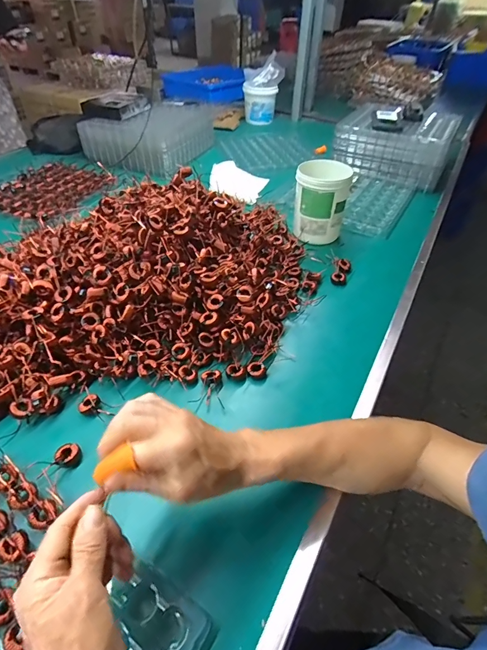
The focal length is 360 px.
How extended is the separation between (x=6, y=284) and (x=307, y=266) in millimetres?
498

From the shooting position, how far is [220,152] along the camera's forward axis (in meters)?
1.113

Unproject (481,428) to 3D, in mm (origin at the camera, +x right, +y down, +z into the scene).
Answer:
(864, 377, 1313)

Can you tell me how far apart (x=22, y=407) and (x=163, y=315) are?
212 millimetres

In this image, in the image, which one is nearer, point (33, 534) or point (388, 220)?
point (33, 534)

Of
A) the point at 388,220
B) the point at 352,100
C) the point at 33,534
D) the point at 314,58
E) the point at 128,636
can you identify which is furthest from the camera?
the point at 352,100

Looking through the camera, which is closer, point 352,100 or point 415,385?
point 415,385

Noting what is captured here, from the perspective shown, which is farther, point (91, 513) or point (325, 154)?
point (325, 154)

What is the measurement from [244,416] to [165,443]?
0.632ft

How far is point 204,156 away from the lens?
1114 millimetres

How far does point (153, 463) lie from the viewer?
285mm

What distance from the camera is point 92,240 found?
545mm

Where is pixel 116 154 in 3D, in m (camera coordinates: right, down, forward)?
(-0.353, -0.473, 1.006)

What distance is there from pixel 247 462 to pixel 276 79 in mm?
1324

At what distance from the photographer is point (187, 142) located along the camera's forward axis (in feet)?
3.412

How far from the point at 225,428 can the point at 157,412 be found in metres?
0.169

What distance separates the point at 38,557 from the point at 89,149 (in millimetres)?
1049

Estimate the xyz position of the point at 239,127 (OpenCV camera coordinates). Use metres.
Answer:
(-0.015, -0.705, 1.292)

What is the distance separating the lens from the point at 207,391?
491mm

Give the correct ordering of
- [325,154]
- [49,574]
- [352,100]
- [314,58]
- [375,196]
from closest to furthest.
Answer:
[49,574]
[375,196]
[325,154]
[314,58]
[352,100]

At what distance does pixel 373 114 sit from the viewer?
0.969 meters

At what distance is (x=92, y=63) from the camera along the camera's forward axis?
4.612 ft

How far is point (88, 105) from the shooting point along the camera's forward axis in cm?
100.8
